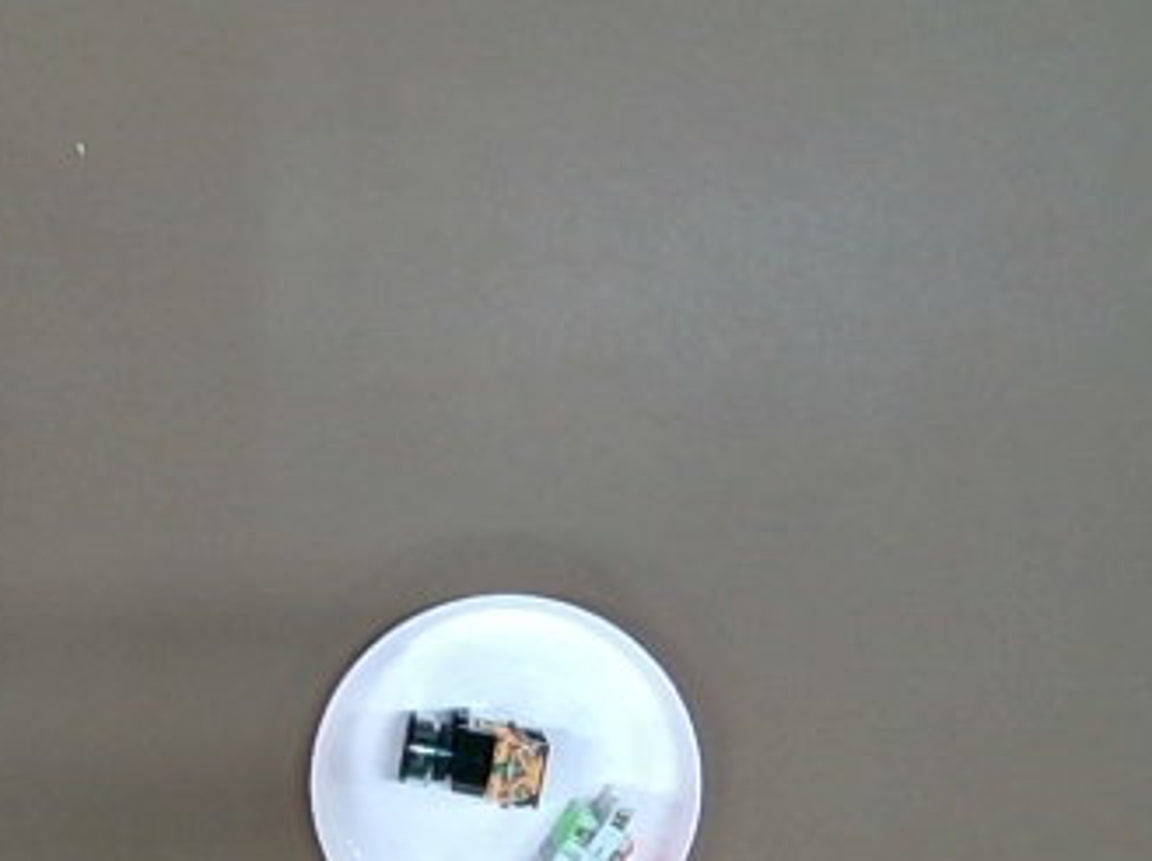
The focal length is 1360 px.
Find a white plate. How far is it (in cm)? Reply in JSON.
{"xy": [432, 859], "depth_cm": 65.9}
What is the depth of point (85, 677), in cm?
65.7
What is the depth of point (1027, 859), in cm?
65.0
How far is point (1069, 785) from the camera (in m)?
0.644
